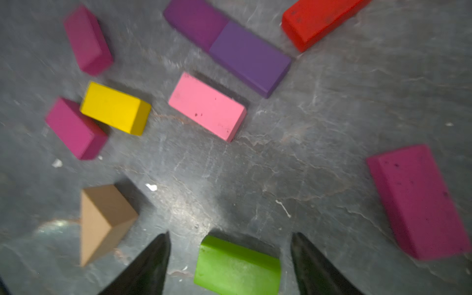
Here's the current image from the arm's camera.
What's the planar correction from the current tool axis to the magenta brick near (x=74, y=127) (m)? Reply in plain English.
The in-plane displacement from the gripper axis to the magenta brick near (x=74, y=127) amounts to 0.151 m left and 0.033 m up.
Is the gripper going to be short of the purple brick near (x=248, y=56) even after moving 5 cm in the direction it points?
Yes.
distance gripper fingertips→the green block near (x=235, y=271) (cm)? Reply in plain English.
The Euclidean distance from the gripper fingertips to the green block near (x=235, y=271) is 4.0 cm.
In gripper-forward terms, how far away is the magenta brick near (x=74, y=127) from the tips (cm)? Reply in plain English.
To be level with the magenta brick near (x=74, y=127), the gripper must still advance 8.5 cm.
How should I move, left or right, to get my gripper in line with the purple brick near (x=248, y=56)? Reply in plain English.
In the photo, the purple brick near (x=248, y=56) is found to the right of the gripper.
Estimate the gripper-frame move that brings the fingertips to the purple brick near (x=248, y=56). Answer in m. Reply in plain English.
The fingertips will meet the purple brick near (x=248, y=56) after a gripper-frame move of 0.012 m right, 0.089 m up and 0.081 m forward.
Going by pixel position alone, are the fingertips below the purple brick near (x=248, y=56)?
Yes.
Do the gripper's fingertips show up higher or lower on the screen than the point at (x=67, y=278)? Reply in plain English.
In the picture, the gripper's fingertips appear higher than the point at (x=67, y=278).
